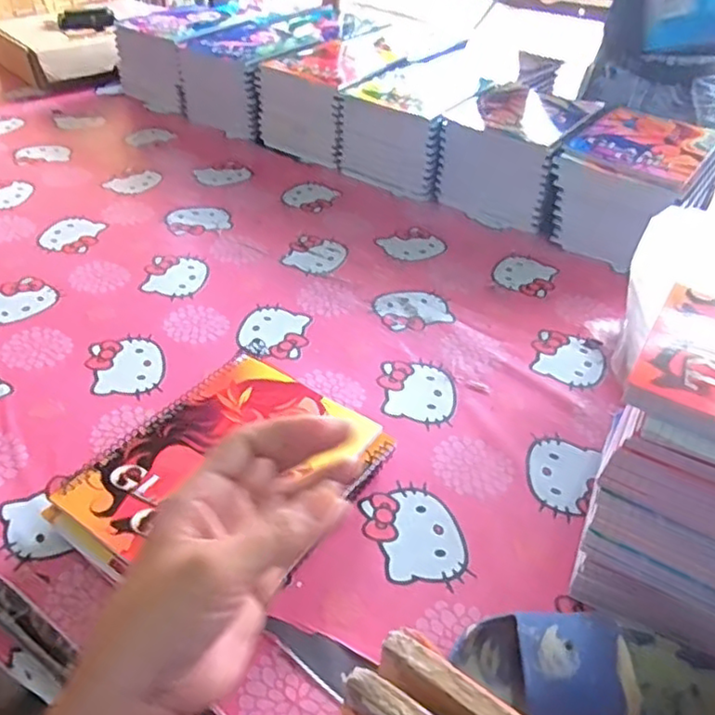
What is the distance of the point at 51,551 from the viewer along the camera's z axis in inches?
18.44

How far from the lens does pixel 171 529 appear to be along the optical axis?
0.259 m

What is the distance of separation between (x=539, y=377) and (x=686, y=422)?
295mm

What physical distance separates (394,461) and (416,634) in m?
0.230

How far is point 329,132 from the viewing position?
37.89 inches

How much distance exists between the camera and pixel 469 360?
65.1 cm

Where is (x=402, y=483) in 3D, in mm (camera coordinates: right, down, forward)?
(37, 103, 529)

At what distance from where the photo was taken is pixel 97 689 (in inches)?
9.38

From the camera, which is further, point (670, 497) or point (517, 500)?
point (517, 500)

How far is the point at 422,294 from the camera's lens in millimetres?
738

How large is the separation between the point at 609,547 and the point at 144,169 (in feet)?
2.721

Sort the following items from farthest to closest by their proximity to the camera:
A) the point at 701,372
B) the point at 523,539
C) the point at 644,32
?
the point at 644,32
the point at 523,539
the point at 701,372

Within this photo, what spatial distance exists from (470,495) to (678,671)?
181 mm

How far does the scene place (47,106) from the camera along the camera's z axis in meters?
1.113

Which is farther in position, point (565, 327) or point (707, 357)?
point (565, 327)

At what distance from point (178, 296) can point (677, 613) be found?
551mm

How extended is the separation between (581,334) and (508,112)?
1.176 feet

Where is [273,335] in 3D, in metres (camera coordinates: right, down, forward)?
(-0.086, -0.022, 0.667)

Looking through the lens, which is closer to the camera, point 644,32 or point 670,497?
point 670,497

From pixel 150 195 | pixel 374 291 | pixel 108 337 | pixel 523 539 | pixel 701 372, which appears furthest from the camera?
pixel 150 195

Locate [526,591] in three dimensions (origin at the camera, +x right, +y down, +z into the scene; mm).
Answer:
(119, 165, 456)

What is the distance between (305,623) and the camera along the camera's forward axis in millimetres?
431

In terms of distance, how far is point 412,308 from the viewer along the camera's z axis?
0.714 metres
